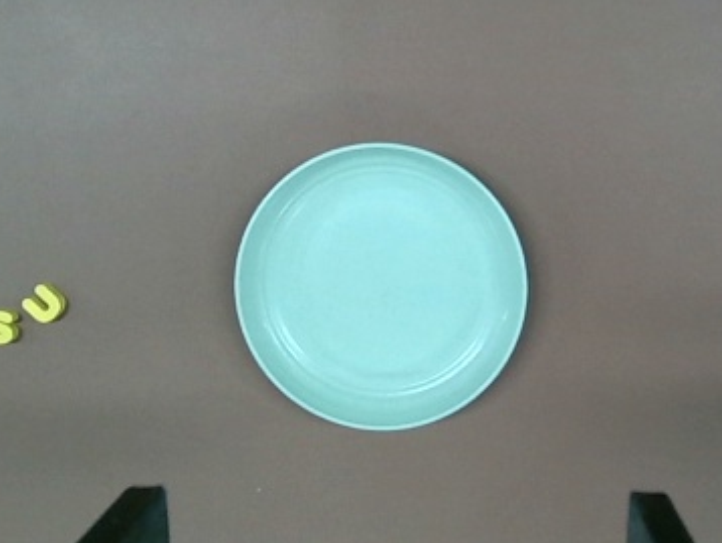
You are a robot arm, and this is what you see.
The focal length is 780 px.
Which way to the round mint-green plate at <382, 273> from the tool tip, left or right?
left
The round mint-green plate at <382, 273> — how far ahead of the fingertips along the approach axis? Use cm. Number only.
38.8
